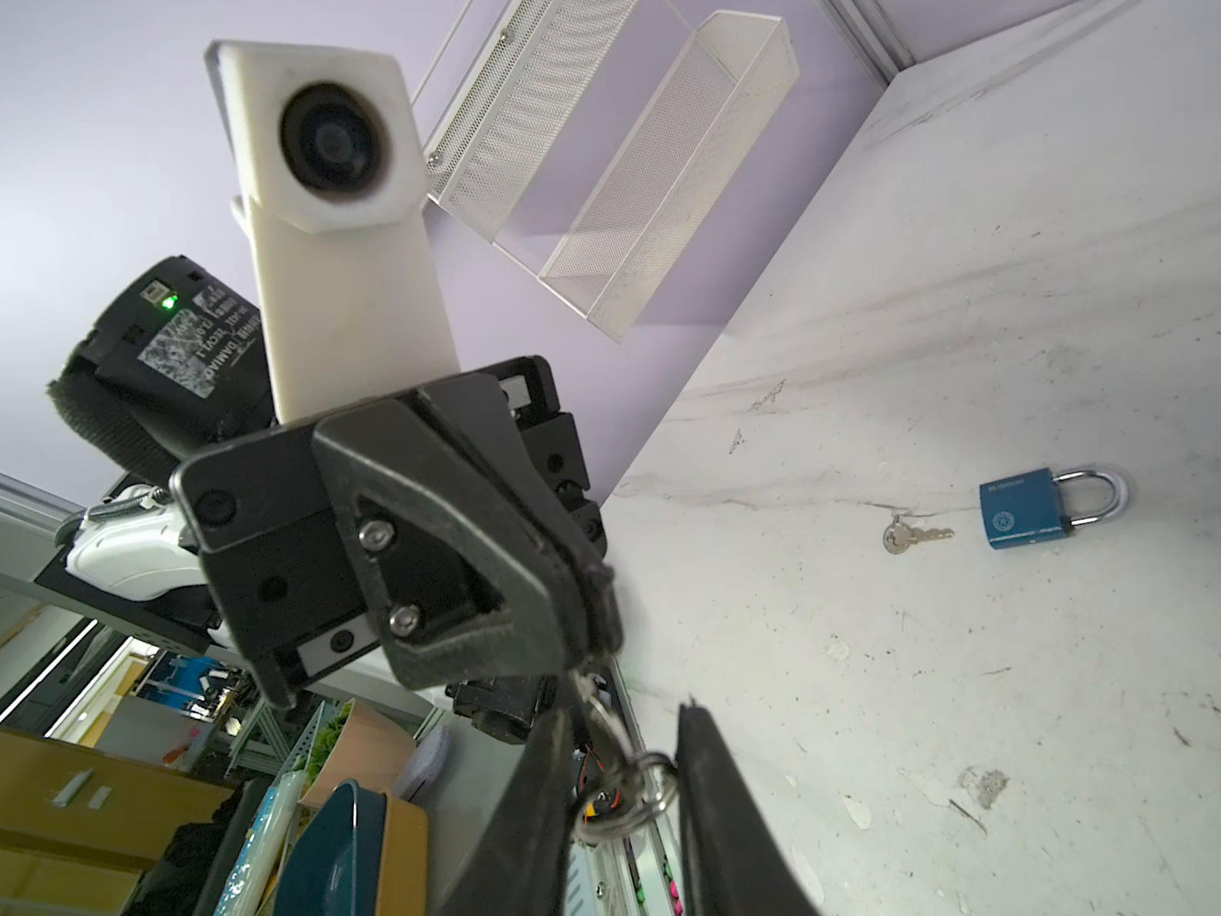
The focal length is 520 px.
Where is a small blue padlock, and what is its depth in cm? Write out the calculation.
Location: (1022, 505)
Opposite edges: (1047, 469), (1063, 536)
Apparent span = √((1063 − 1047)² + (536 − 469)²) = 69 px
True span ≈ 3.5 cm
Depth = focal length × true span / apparent span = 520 × 3.5 / 69 = 26.4 cm
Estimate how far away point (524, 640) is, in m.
0.09
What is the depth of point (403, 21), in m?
0.54
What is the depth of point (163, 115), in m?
0.52
